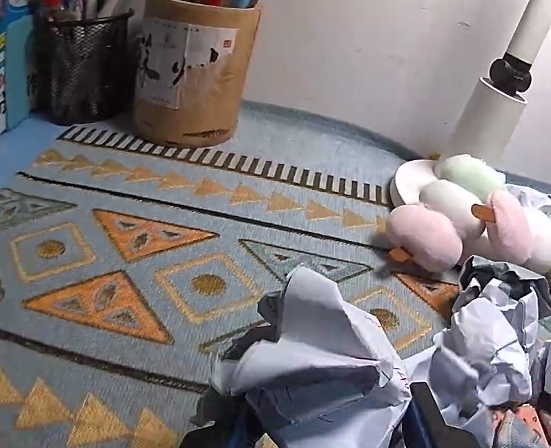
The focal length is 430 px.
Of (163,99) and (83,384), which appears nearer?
(83,384)

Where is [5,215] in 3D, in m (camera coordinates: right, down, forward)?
(-0.183, -0.013, 0.245)

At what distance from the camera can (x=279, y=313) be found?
0.356 feet

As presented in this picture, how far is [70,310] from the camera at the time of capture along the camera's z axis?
0.198 m

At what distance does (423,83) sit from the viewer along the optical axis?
38.3 cm

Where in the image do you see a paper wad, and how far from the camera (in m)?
(325, 397), 0.094 m

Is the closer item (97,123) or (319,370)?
(319,370)

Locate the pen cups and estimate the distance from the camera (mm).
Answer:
(194,72), 309 mm

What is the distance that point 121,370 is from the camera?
17.9cm

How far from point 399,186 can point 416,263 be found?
75 mm

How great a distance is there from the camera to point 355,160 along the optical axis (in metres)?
0.392

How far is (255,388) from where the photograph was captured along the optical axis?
9.4 centimetres

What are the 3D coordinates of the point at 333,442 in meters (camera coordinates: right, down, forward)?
(0.014, 0.054, 0.095)

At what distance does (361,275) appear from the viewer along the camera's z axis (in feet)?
0.863

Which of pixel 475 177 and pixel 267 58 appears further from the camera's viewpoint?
pixel 267 58

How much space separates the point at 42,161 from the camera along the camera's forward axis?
29.9cm

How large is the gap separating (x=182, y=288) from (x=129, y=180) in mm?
114

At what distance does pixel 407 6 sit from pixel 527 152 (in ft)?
0.671

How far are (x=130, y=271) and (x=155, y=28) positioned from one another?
190 mm
